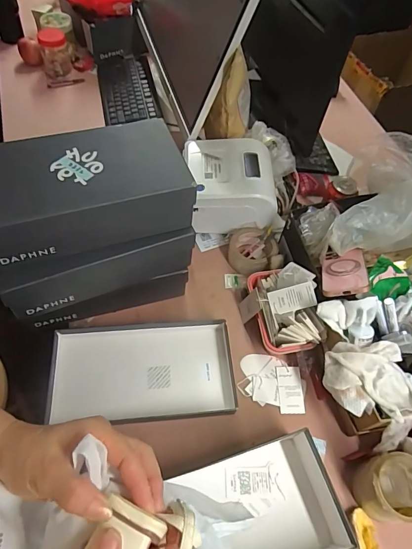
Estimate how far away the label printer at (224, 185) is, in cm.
81.9
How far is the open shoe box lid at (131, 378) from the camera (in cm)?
65.5
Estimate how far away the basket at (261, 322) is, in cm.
69.6
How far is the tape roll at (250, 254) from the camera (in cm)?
80.5
